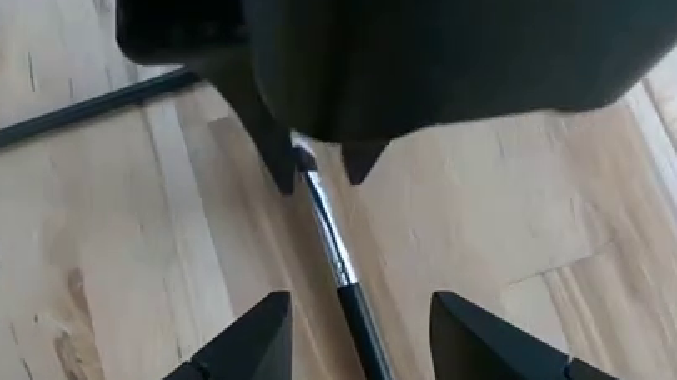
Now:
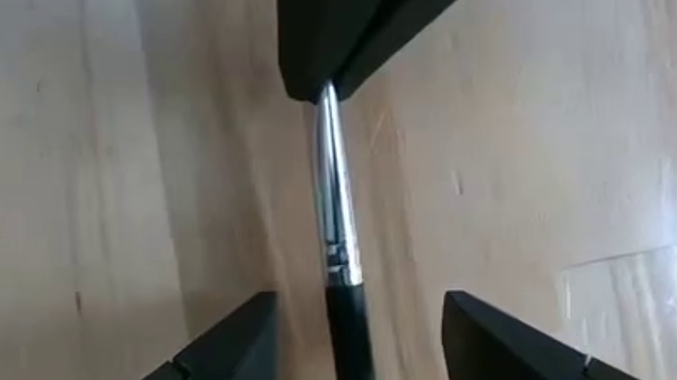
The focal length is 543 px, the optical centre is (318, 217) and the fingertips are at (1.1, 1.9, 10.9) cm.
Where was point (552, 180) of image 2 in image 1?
[486, 225]
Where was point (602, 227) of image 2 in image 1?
[531, 252]
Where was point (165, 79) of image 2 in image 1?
[212, 201]
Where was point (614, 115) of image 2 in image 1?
[528, 174]
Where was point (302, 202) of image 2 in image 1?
[307, 268]
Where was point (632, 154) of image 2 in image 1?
[547, 197]
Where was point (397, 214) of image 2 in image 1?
[375, 264]
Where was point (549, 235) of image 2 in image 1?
[490, 263]
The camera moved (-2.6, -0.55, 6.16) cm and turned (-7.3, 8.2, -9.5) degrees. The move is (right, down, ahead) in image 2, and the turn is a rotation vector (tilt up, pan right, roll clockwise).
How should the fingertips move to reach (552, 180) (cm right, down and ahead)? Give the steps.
Same point in image 1: (486, 225)
Lens distortion: small
With the camera's turn undone = (486, 225) rotated by (7.3, -8.2, 9.5) degrees = (407, 177)
Shift in x = 407 - 552 = -145 px
Pixels from centre = 407 - 318 = 89 px
Depth = (focal length * move right - pixels from centre * move ahead) / shift = (543 * (-2.6) - 89 * 6.16) / (-145) = (-1411.8 - 548.24) / (-145) = -1960.04 / (-145) = 13.5 cm
Right of the camera = (x - centre x) * depth / focal length = (552 - 318) * 13.5 / 543 = 5.8 cm
Down from the camera = (y - centre y) * depth / focal length = (180 - 217) * 13.5 / 543 = -0.9 cm
Offset = (right, down, depth) - fingertips = (5.8, -0.9, 13.5) - (1.1, 1.9, 10.9) = (4.7, -2.8, 2.6) cm
Between the fingers? no
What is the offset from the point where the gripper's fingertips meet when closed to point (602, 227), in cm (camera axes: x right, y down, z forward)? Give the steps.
Same point in image 1: (531, 252)
Lens distortion: small
With the camera's turn undone = (531, 252) rotated by (7.3, -8.2, 9.5) degrees = (443, 210)
Shift in x = 443 - 602 = -159 px
Pixels from centre = 443 - 318 = 125 px
Depth = (focal length * move right - pixels from centre * move ahead) / shift = (543 * (-2.6) - 125 * 6.16) / (-159) = (-1411.8 - 770) / (-159) = -2181.8 / (-159) = 13.7 cm
Right of the camera = (x - centre x) * depth / focal length = (602 - 318) * 13.7 / 543 = 7.2 cm
Down from the camera = (y - centre y) * depth / focal length = (227 - 217) * 13.7 / 543 = 0.3 cm
Offset = (right, down, depth) - fingertips = (7.2, 0.3, 13.7) - (1.1, 1.9, 10.9) = (6.1, -1.6, 2.8) cm
Between the fingers? no
